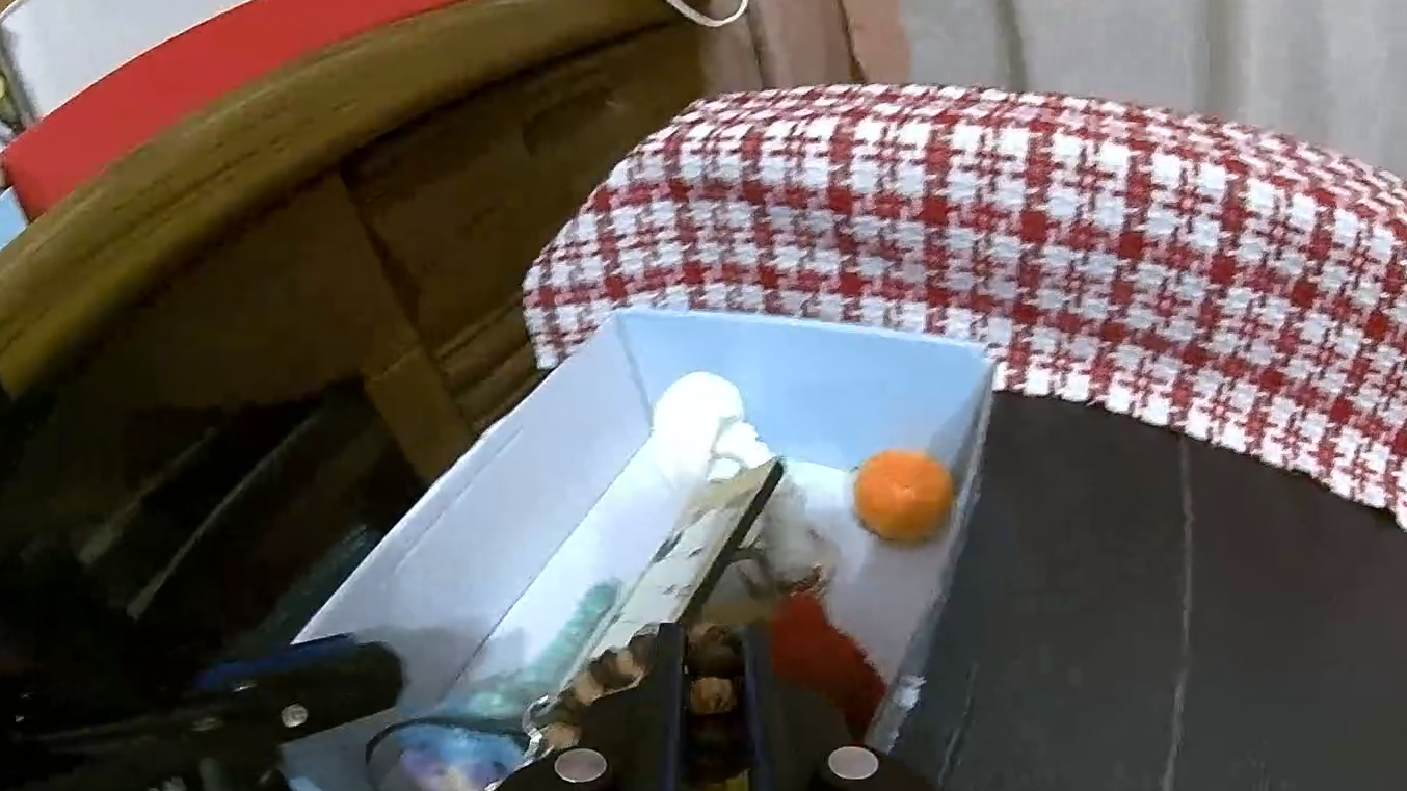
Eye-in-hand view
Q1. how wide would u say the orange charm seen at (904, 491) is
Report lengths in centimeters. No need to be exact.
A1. 3 centimetres

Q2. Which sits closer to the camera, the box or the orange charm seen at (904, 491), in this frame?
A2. the orange charm

